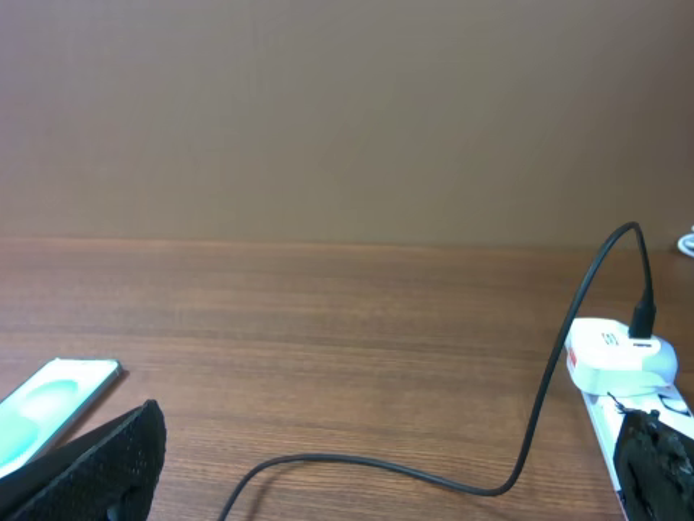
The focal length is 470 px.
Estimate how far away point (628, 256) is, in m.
0.605
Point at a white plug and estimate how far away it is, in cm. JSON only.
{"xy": [625, 366], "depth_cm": 32.4}
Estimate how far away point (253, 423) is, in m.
0.352
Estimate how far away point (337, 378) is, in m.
0.397
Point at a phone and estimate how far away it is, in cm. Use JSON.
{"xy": [25, 424], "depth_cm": 34.2}
